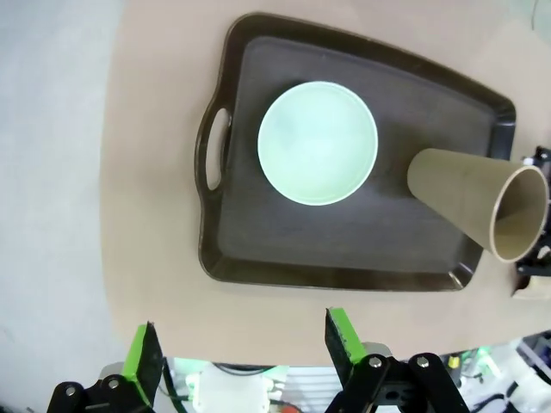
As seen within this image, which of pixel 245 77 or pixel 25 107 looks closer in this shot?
pixel 245 77

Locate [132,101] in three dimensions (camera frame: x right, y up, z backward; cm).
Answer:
(-14.6, 11.9, -29.8)

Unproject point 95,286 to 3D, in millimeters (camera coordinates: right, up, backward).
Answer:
(-802, -341, -1263)

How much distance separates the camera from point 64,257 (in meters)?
1.19

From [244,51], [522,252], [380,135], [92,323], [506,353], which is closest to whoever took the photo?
[522,252]

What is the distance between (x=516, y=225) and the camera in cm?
24.0

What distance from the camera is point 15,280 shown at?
1.20 m

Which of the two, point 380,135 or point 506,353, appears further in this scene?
point 506,353

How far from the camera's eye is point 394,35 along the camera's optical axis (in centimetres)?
30.2

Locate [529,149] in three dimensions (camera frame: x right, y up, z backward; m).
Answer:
(0.417, 0.102, -0.368)

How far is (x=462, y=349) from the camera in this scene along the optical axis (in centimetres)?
48.9

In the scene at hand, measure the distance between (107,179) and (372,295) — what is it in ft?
1.22

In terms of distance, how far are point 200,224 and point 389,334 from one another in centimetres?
33.8

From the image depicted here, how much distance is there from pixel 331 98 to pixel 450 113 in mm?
183

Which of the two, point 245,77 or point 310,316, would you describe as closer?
point 245,77

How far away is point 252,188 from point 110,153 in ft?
0.54

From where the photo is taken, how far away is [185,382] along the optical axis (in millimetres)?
578

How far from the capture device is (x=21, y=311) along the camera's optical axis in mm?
1256

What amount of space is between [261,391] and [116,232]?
426 millimetres

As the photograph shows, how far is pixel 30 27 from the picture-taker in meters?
0.84

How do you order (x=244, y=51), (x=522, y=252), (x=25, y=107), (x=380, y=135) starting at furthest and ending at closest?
(x=25, y=107)
(x=380, y=135)
(x=244, y=51)
(x=522, y=252)

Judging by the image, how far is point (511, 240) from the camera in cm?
23.6

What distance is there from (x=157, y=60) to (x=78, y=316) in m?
1.48
